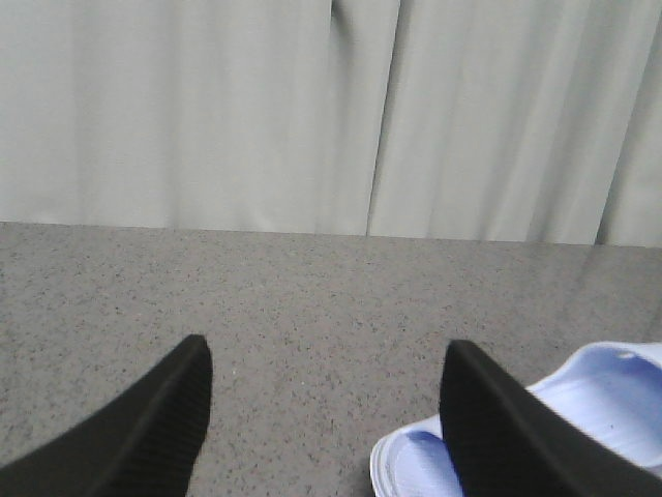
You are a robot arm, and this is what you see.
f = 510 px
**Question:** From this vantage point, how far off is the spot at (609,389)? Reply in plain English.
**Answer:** Depth: 35.9 cm.

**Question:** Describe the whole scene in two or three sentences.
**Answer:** A speckled grey surface stretches back to a white, curtain-like backdrop with vertical folds. Two dark gripper fingers reach in from the bottom of the view. At the lower right is a curved white and pale blue object, partly hidden by one finger and cut off by the edge of the photo.

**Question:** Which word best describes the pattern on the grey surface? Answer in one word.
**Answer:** Speckled

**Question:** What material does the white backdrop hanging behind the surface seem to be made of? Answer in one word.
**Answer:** Fabric

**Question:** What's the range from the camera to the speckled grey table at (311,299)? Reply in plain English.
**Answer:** 51.5 cm from the camera.

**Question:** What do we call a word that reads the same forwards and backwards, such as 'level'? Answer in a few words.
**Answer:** A palindrome

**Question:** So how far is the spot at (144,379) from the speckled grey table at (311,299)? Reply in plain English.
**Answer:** Around 42.8 cm, point to point.

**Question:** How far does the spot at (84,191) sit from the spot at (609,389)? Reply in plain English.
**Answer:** It comes to 53.9 cm.

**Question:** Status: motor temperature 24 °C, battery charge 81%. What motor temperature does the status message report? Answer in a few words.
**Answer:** 24 °C

